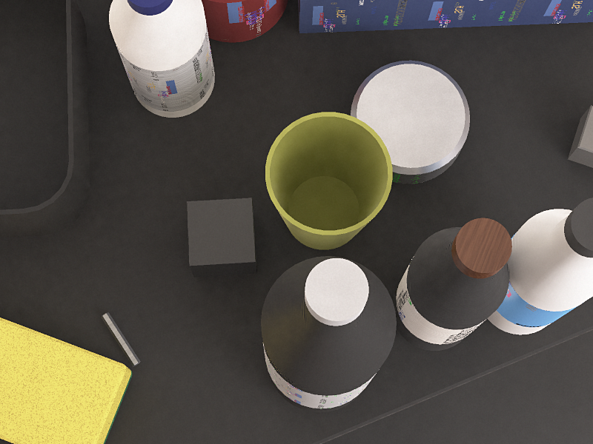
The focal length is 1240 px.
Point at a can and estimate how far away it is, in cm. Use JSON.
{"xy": [414, 118], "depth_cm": 88.0}
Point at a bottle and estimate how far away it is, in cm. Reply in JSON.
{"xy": [453, 284], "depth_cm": 70.8}
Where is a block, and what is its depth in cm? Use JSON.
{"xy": [222, 237], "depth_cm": 85.0}
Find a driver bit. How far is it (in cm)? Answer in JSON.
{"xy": [120, 339], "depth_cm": 87.4}
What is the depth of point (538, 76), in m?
0.924
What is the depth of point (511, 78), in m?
0.924
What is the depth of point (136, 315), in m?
0.884
